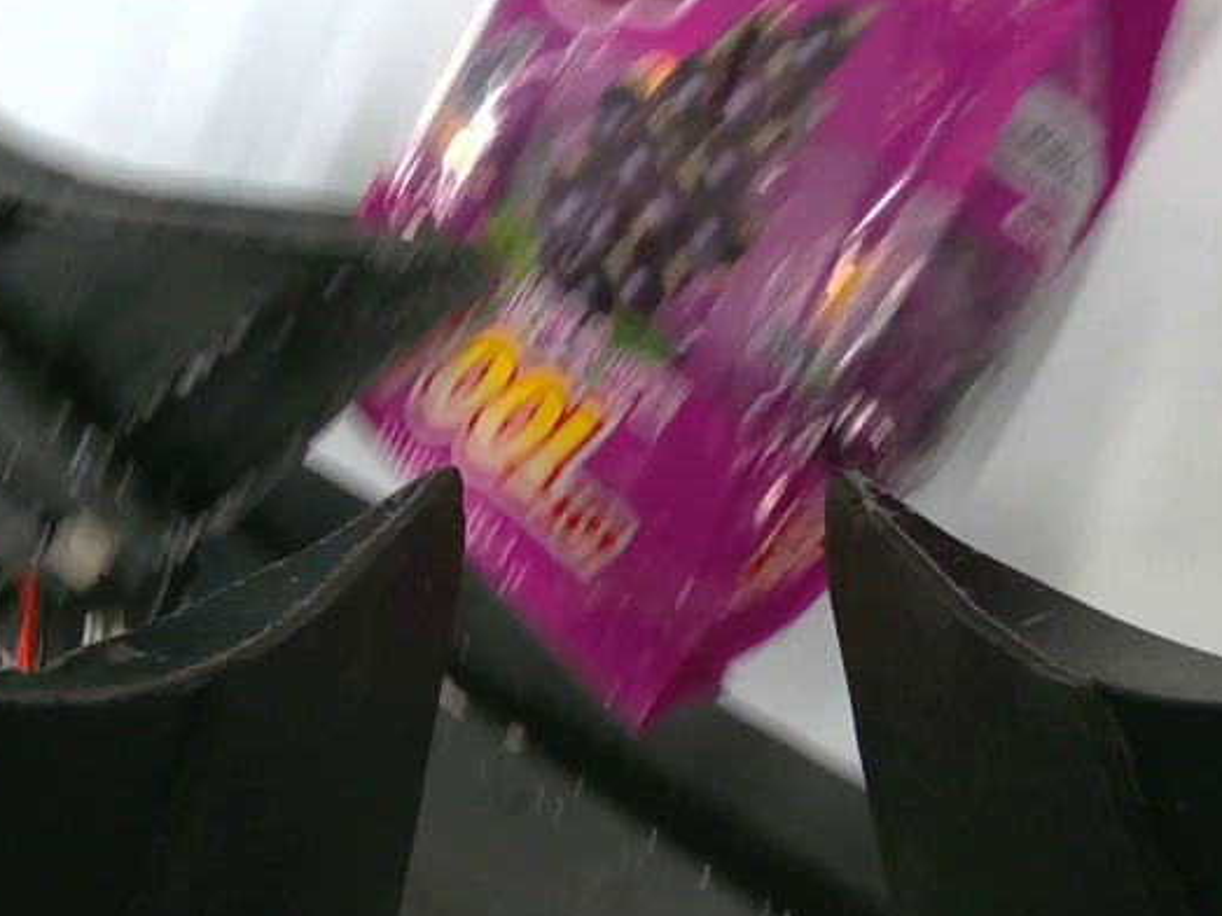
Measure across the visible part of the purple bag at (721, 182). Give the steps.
Actual size ≈ 13.6 cm
Edge pixels: (465, 47), (1013, 336)
Size in the image = √((1013 - 465)² + (336 - 47)²) = 620 px
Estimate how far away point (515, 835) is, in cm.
22.4
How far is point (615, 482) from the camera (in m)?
0.17
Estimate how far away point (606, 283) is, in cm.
18.1
